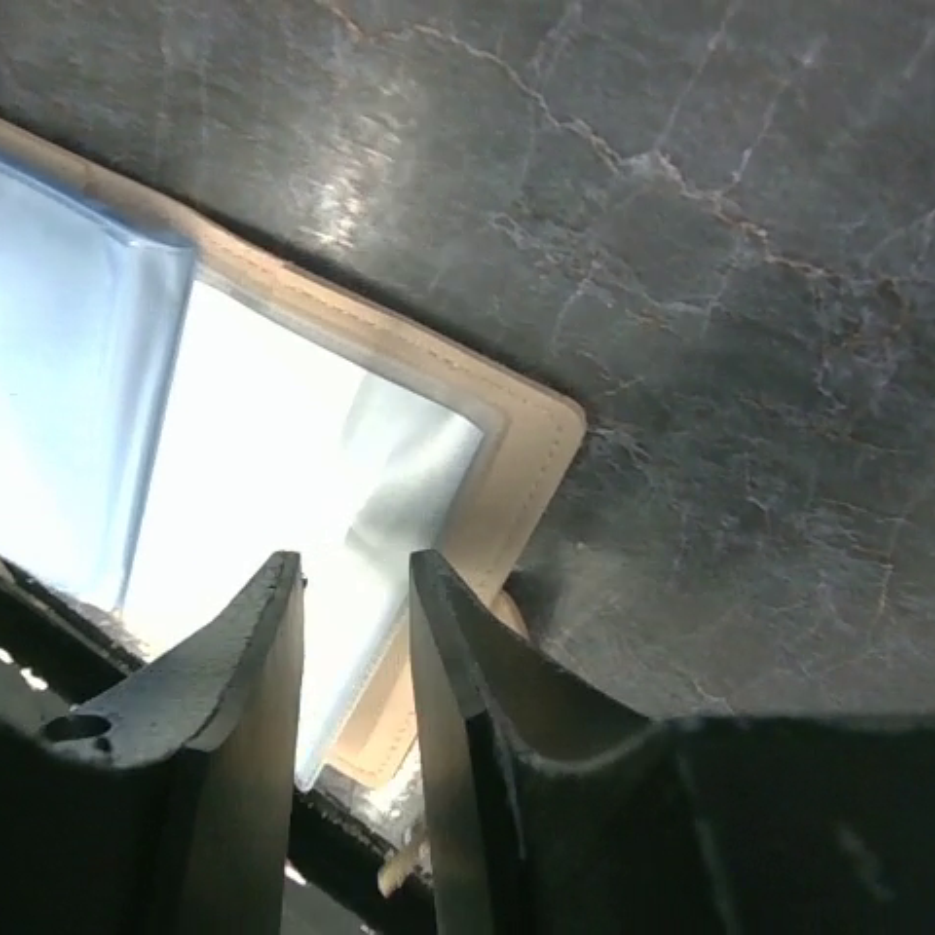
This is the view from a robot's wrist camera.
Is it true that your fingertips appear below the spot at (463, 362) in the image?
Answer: Yes.
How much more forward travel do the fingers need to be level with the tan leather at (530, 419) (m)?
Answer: ~0.016 meters.
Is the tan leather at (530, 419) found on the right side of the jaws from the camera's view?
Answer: Yes.
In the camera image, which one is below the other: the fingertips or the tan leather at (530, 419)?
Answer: The fingertips.
